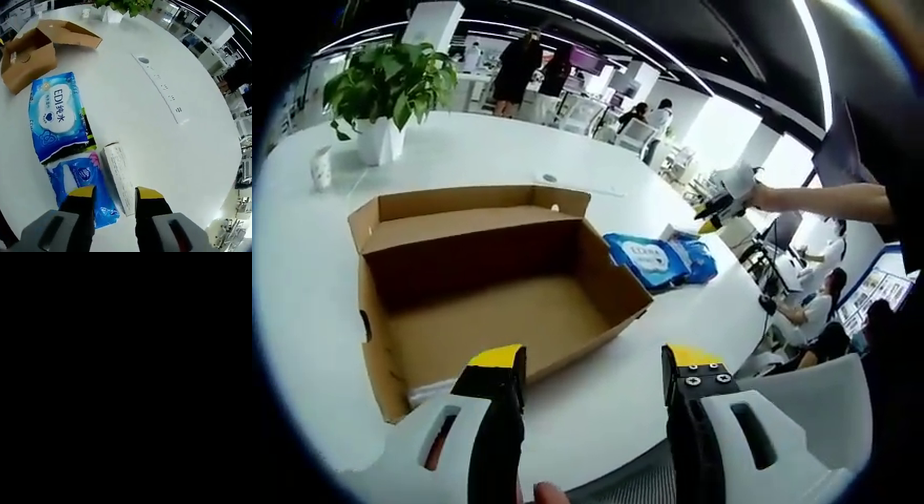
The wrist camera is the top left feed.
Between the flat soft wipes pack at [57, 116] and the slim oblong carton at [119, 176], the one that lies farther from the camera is the flat soft wipes pack.
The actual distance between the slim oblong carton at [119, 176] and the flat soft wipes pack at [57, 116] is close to 14.8 centimetres.
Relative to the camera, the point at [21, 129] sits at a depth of 16.9 centimetres.
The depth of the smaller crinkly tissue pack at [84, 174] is 14.0 centimetres.
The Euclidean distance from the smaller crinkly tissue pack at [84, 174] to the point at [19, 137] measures 18.7 centimetres.
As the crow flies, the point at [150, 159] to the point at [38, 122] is 24.4 centimetres.
